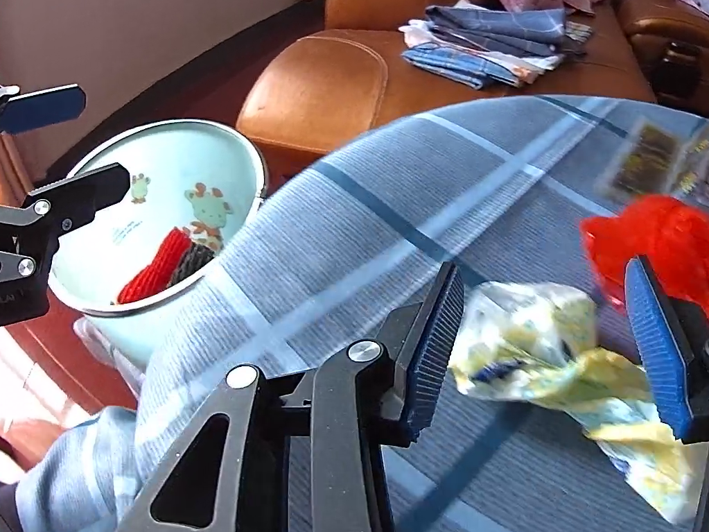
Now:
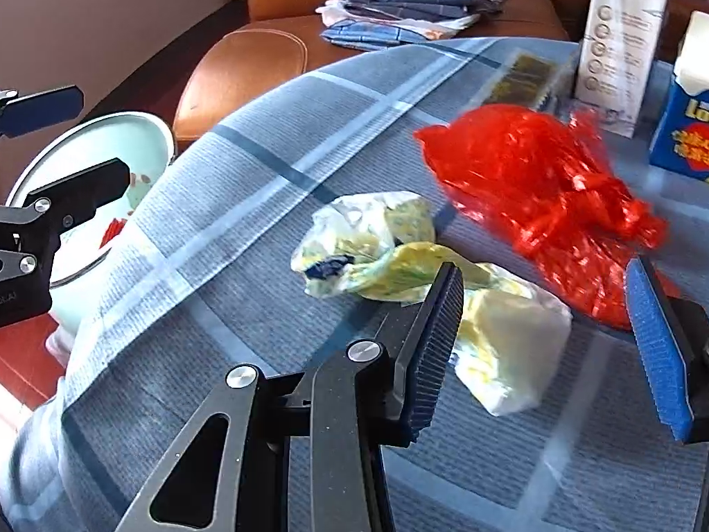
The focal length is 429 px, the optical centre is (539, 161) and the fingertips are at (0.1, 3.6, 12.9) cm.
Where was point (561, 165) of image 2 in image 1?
out of view
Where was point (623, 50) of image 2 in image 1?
out of view
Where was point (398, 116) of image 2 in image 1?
[532, 184]
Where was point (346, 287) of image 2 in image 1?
[519, 396]
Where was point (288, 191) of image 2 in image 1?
[417, 259]
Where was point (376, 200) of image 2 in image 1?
[539, 294]
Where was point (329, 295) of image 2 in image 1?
[489, 398]
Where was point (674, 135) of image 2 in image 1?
out of view
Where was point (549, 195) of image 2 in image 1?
[700, 295]
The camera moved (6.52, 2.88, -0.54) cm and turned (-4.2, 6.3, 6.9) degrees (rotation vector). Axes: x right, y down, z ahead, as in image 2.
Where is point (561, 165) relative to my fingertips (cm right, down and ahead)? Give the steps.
In image 1: out of view, so can't triangulate
Estimated depth ≈ 24.2 cm
Right of the camera = (x - centre x) * depth / focal length = (561 - 539) * 24.2 / 429 = 1.2 cm
Down from the camera = (y - centre y) * depth / focal length = (165 - 161) * 24.2 / 429 = 0.2 cm
From the fingertips = (right, down, depth) - fingertips = (1.2, 0.2, 24.2) - (0.1, 3.6, 12.9) = (1.1, -3.4, 11.3) cm
Between the fingers? no
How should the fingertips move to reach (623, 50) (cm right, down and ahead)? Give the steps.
In image 1: out of view, so can't triangulate
Estimated depth ≈ 29.5 cm
Right of the camera ≈ 6.0 cm
Down from the camera ≈ -7.9 cm
From the fingertips = (right, down, depth) - fingertips = (6.0, -7.9, 29.5) - (0.1, 3.6, 12.9) = (5.9, -11.5, 16.6) cm
Between the fingers? no
